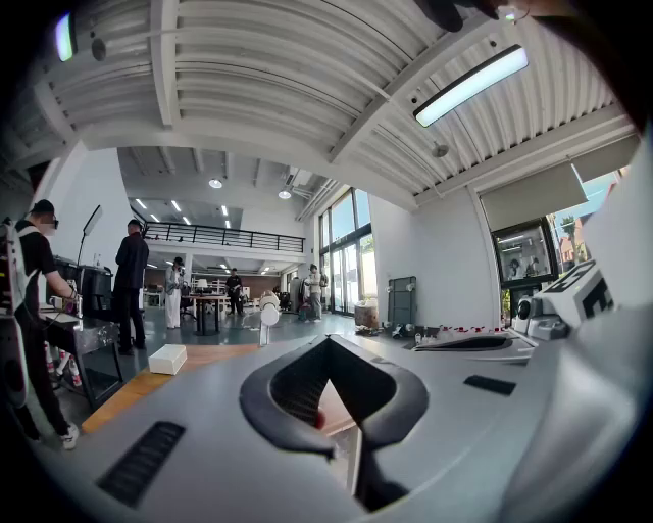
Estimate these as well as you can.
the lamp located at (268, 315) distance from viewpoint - 0.40m
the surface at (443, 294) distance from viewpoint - 2.26m
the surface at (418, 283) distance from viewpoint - 2.71m
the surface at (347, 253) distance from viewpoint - 5.34m
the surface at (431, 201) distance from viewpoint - 2.55m
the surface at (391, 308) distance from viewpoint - 3.08m
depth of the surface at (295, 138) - 1.53m
